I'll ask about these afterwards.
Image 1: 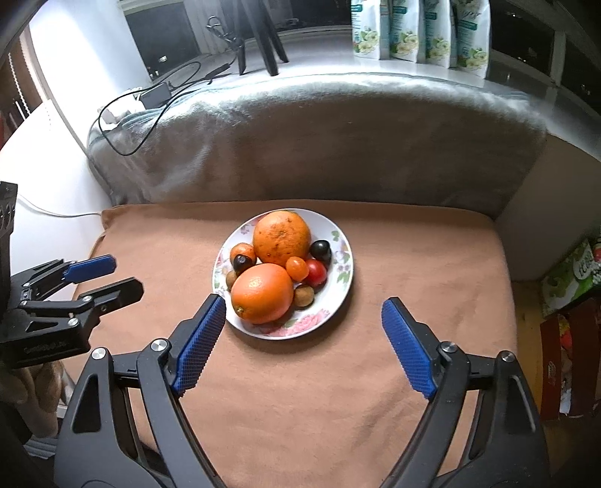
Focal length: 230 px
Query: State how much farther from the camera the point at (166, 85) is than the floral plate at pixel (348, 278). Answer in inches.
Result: 2.9
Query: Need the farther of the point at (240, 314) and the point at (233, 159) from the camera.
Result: point at (233, 159)
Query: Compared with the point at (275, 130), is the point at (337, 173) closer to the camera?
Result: no
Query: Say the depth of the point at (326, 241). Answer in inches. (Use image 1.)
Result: 10.9
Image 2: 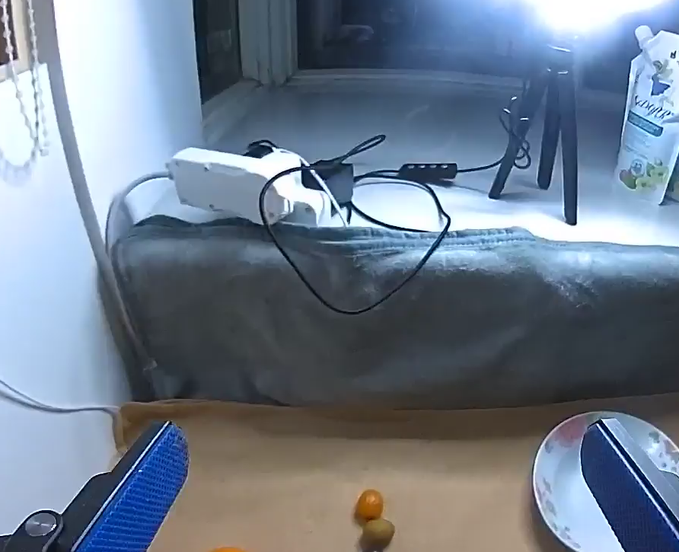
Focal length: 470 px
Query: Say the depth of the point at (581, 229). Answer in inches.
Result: 17.1
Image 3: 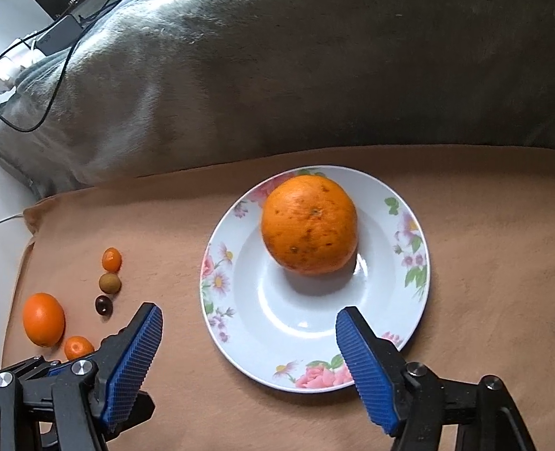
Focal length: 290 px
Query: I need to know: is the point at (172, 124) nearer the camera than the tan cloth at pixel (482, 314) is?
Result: no
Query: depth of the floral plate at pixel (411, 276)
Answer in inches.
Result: 7.6
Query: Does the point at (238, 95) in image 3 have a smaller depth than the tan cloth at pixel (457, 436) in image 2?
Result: yes
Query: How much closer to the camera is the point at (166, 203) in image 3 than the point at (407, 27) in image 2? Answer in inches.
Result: 24.7
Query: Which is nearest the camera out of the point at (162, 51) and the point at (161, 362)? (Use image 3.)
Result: point at (162, 51)
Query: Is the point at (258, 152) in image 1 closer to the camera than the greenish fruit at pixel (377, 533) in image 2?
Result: yes
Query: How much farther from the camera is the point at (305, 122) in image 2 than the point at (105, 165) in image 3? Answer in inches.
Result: 18.5
